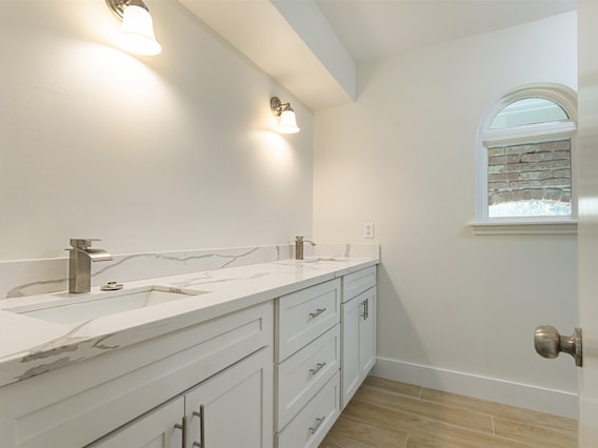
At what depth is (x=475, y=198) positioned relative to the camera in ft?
6.76

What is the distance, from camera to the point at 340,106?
2.49 m

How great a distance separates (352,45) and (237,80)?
99 cm

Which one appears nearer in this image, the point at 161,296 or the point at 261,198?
the point at 161,296

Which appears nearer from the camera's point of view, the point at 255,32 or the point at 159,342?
the point at 159,342

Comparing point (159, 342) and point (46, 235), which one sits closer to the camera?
point (159, 342)

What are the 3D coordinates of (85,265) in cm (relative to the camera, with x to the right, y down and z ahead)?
(-64, 12, 93)

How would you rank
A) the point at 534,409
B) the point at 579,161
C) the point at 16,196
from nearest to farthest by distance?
the point at 579,161 < the point at 16,196 < the point at 534,409

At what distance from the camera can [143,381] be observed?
0.62 metres

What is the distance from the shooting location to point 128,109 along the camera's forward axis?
3.82ft

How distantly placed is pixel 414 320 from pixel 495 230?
2.62 ft

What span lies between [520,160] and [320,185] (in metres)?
1.37

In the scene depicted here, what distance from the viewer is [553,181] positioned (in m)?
1.96

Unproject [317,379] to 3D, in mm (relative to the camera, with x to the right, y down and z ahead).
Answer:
(79, 670, 1350)

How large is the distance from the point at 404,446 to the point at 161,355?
1.46 m

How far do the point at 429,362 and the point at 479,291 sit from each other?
23.3 inches

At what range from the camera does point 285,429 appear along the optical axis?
3.60 feet

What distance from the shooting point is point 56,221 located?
95 cm

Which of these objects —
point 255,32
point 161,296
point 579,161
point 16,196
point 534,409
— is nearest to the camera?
point 579,161

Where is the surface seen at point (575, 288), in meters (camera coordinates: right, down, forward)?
(1.59, 0.37, 1.82)

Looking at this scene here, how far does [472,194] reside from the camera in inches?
81.2

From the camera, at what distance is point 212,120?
1.54 metres

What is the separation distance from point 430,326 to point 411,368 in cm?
33
